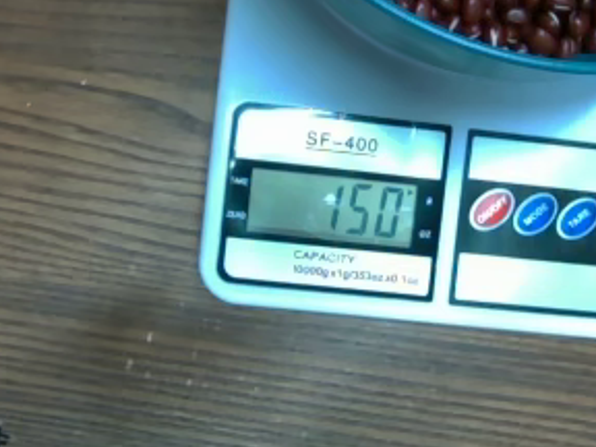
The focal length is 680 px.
**Question:** For a two-finger grasp, how wide is the display @ (313, 205)? I need it in millimeters. Number only.
**Answer:** 19

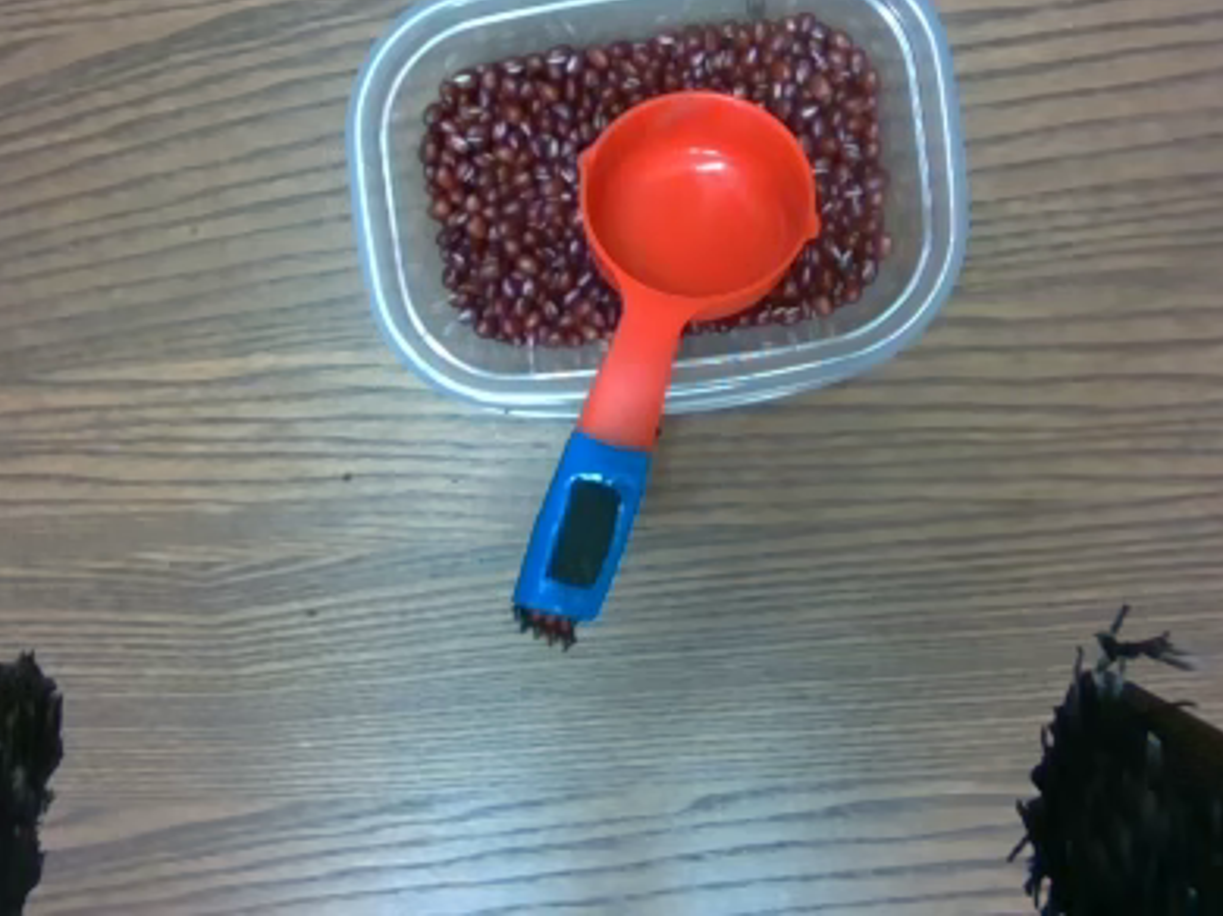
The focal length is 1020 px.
**Question:** For a two-finger grasp, how wide is the blue handle? I need it in millimeters. Number only.
**Answer:** 22

